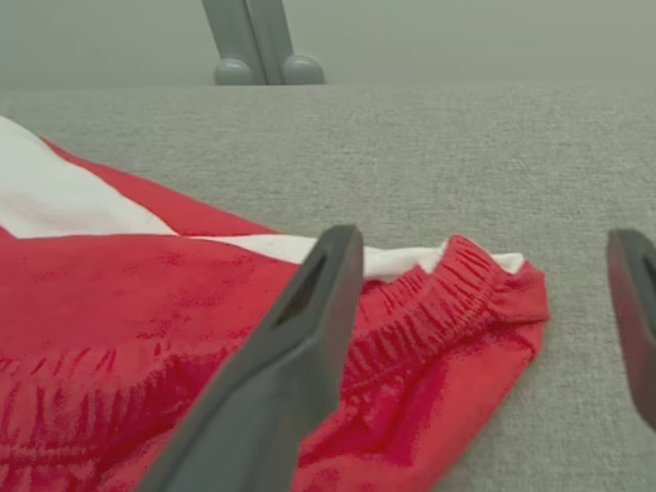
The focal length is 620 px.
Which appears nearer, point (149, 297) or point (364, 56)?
point (149, 297)

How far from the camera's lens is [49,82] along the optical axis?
2.308ft

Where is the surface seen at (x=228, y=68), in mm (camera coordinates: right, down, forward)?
(-100, -181, 661)

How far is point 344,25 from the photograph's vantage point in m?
0.61

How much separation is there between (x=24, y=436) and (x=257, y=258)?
76mm

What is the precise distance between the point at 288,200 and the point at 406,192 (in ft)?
0.15

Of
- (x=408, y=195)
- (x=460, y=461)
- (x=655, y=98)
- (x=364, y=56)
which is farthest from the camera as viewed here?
(x=364, y=56)

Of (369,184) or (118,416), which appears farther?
(369,184)

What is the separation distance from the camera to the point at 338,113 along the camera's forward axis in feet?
1.04

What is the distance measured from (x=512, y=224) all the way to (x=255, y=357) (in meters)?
0.17

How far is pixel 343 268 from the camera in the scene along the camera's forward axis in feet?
0.32

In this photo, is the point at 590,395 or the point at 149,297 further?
the point at 149,297

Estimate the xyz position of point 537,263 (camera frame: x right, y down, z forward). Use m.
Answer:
(0.073, 0.007, 0.212)

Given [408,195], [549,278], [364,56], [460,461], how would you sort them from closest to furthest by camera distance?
[460,461] → [549,278] → [408,195] → [364,56]

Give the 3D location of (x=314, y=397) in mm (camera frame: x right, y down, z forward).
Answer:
(-1, 20, 86)

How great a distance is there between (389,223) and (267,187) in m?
0.06

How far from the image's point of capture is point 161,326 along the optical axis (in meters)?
0.20

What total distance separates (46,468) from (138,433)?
0.02m

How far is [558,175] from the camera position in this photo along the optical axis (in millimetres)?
249

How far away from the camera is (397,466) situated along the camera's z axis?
0.518ft

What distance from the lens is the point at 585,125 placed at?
0.28m

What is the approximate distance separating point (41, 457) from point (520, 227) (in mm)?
160

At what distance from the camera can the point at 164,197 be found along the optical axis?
25.1 cm
